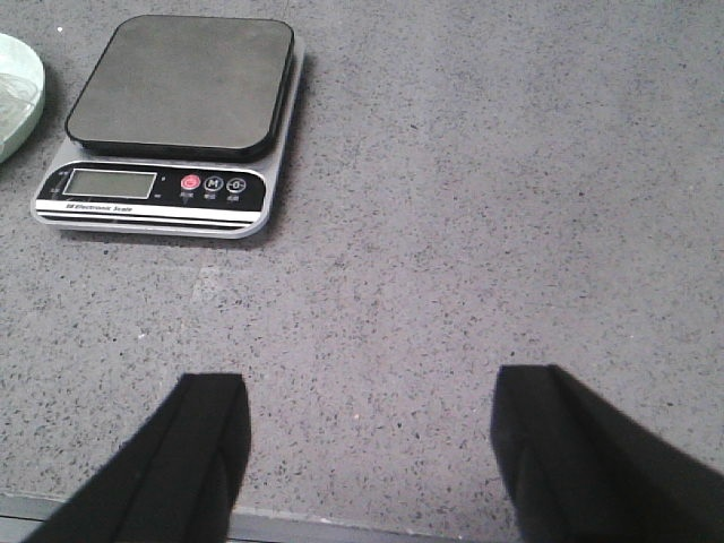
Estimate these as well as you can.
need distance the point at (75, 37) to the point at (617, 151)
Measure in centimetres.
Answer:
Around 45.0 cm.
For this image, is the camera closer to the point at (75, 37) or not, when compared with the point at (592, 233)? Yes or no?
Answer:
No.
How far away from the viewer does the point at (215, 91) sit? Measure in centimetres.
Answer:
Around 38.5 cm.
